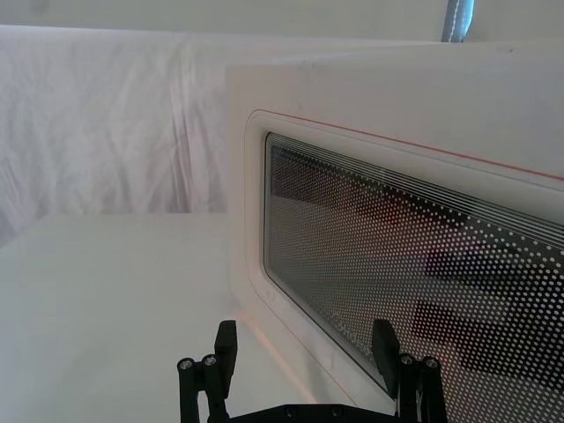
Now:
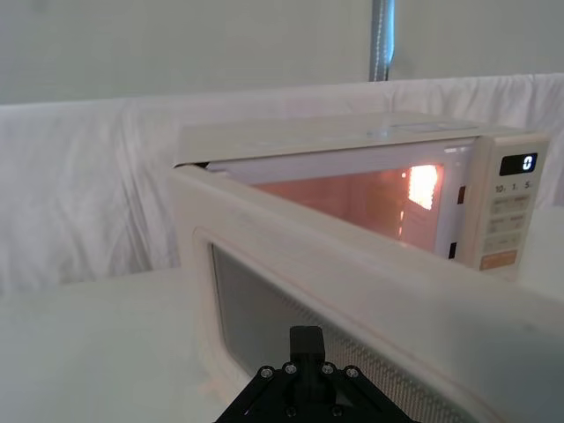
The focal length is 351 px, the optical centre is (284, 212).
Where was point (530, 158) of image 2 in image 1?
out of view
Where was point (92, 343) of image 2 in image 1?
[124, 264]
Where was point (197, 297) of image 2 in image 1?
[239, 205]
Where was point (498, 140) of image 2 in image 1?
out of view
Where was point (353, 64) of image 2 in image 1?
[424, 32]
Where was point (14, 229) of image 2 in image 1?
[65, 154]
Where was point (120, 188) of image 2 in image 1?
[169, 125]
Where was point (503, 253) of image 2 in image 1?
out of view
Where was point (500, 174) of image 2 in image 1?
out of view
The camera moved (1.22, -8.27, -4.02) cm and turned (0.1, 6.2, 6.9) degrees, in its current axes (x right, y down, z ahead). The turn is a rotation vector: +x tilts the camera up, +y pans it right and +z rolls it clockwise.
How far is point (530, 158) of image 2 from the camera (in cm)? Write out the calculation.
Match in image 1: out of view, so can't triangulate
Estimated depth ≈ 41.4 cm
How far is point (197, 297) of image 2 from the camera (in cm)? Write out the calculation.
Match in image 1: (239, 205)
Lens distortion: small
With the camera's turn undone = (239, 205) rotated by (-0.1, -6.2, -6.9) degrees = (199, 213)
Parallax in y = 213 - 297 = -84 px
Pixels from centre = 213 - 212 = 1 px
Depth = (focal length · move down - pixels from centre · move ahead) / parallax = (351 · (-8.27) - 1 · (-4.02)) / (-84) = (-2902.77 - (-4.02)) / (-84) = -2898.75 / (-84) = 34.5 cm
